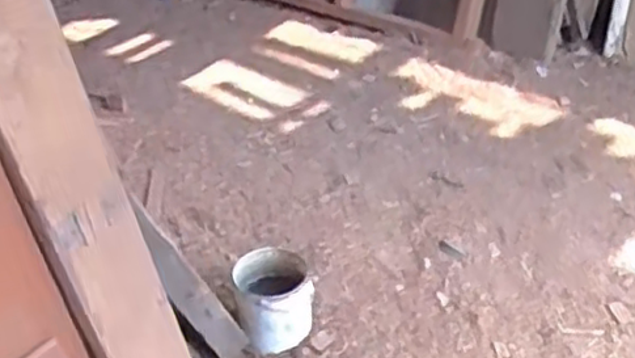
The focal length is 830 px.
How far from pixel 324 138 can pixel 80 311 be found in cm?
152.2

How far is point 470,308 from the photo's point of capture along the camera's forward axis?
1.956 metres

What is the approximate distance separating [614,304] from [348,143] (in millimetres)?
981

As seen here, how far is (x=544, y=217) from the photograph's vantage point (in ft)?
7.243

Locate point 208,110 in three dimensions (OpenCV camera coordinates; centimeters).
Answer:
(-37.1, -23.3, 286.2)

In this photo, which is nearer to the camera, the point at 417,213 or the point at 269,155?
the point at 417,213

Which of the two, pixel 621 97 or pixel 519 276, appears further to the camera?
pixel 621 97

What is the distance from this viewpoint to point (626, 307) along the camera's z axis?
1928 mm

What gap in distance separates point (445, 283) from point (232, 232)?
1.940ft

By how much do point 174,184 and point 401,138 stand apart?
28.41 inches

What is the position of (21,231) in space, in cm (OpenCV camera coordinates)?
(-38.5, 6.8, 109.0)

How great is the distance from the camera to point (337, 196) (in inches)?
94.05

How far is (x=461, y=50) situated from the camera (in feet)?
9.481

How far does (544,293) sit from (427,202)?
48.3cm

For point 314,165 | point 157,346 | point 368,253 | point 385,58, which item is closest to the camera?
point 157,346

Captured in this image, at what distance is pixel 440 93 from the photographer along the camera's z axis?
2760 mm

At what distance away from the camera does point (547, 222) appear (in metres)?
2.187

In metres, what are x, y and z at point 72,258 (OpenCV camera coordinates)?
(-0.340, 0.111, 1.160)

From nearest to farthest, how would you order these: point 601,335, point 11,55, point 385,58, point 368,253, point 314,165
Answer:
point 11,55 < point 601,335 < point 368,253 < point 314,165 < point 385,58

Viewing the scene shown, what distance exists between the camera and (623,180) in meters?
2.286

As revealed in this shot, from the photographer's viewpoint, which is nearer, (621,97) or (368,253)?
(368,253)

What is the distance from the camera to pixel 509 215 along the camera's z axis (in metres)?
2.219

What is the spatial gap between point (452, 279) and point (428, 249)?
0.141 metres
